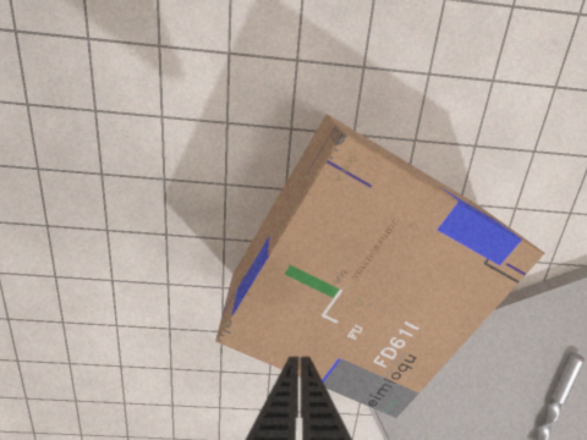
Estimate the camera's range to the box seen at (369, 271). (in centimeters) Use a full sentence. The camera sees the box seen at (369, 271) at a depth of 18.2 cm.
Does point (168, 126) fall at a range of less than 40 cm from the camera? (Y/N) Y
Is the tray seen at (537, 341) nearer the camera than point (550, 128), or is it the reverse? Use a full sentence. Of the tray seen at (537, 341) and point (550, 128), the lower depth value goes to point (550, 128).
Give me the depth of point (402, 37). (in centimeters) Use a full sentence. Relative to the camera, point (402, 37) sits at a depth of 20.7 cm.
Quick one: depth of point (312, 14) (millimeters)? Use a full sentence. From where the picture was taken, point (312, 14) is about 202 mm away.
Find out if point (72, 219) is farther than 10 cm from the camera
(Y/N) Y
